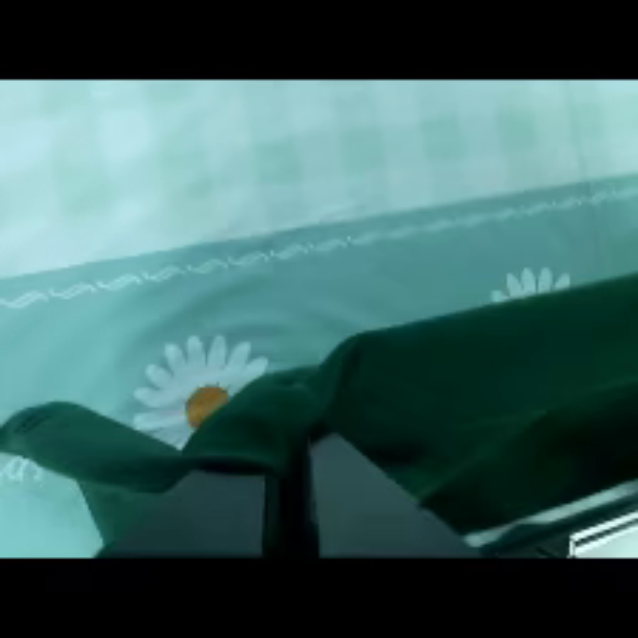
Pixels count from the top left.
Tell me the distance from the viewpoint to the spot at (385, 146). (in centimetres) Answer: 60.7 centimetres
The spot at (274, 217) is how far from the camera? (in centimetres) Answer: 57.4 centimetres
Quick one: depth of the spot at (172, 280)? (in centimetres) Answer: 54.5 centimetres
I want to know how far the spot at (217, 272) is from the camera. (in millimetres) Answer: 556 millimetres
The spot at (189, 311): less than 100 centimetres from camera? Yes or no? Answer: yes
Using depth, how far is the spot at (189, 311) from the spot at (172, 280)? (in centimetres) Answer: 2.8 centimetres
